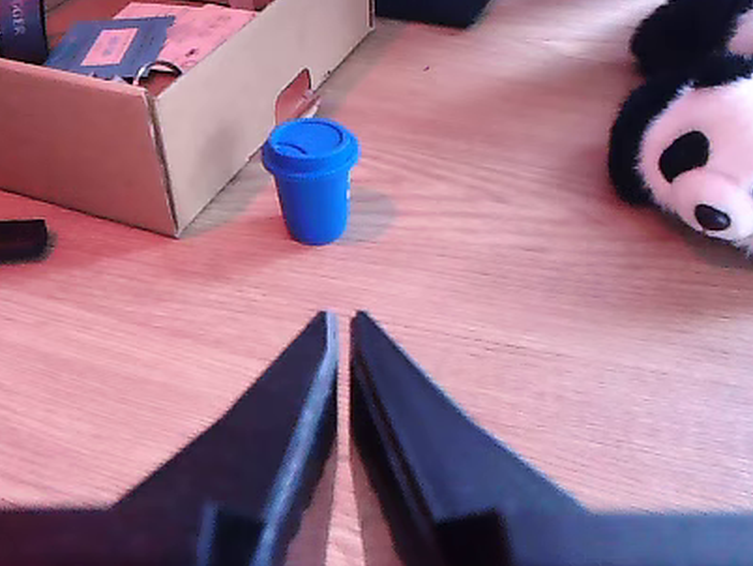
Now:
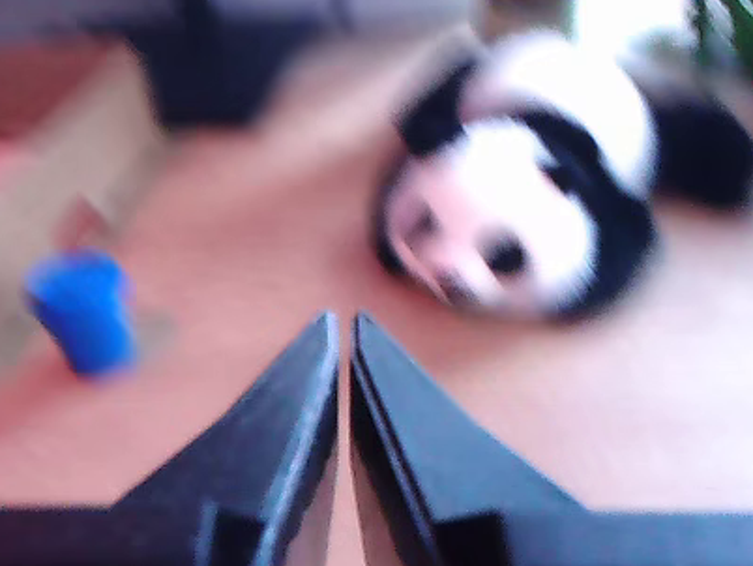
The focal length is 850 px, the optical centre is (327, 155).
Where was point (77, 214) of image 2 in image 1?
[298, 85]
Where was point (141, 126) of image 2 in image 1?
[362, 5]
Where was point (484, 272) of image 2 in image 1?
[752, 220]
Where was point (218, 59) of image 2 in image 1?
out of view
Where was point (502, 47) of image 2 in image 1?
out of view
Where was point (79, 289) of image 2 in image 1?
[318, 155]
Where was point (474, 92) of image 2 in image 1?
[750, 27]
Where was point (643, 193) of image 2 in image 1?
out of view
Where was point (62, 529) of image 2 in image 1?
on the gripper
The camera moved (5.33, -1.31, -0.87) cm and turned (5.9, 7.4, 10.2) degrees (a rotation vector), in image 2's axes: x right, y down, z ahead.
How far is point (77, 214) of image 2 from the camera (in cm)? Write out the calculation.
Same point in image 1: (298, 85)
Lens distortion: small
Corrected for the turn = (298, 85) rotated by (-5.9, -7.4, -10.2) degrees = (183, 188)
Parallax in x = 183 - 77 = 106 px
Pixels from centre = 183 - 327 = -144 px
Depth = (focal length * move right - pixels from centre * move ahead) / parallax = (850 * 5.33 - (-144) * (-0.87)) / 106 = (4530.5 - 125.28) / 106 = 4405.22 / 106 = 41.6 cm
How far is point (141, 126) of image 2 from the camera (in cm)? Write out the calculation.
Same point in image 1: (362, 5)
Lens distortion: small
Corrected for the turn = (362, 5) rotated by (-5.9, -7.4, -10.2) degrees = (234, 99)
Parallax in x = 234 - 141 = 93 px
Pixels from centre = 234 - 327 = -93 px
Depth = (focal length * move right - pixels from centre * move ahead) / parallax = (850 * 5.33 - (-93) * (-0.87)) / 93 = (4530.5 - 80.91) / 93 = 4449.59 / 93 = 47.8 cm
